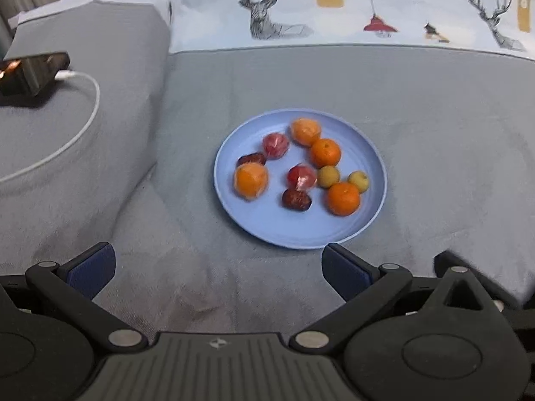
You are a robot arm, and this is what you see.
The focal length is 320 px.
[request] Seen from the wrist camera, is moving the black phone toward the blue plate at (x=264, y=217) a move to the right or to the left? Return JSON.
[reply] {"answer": "right"}
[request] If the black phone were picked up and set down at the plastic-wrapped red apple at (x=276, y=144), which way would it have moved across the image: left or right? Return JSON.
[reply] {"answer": "right"}
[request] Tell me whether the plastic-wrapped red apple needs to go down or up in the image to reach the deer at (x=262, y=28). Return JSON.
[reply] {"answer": "up"}
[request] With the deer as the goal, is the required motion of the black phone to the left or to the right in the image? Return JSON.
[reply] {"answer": "right"}
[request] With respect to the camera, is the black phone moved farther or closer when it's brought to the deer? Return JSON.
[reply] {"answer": "farther"}
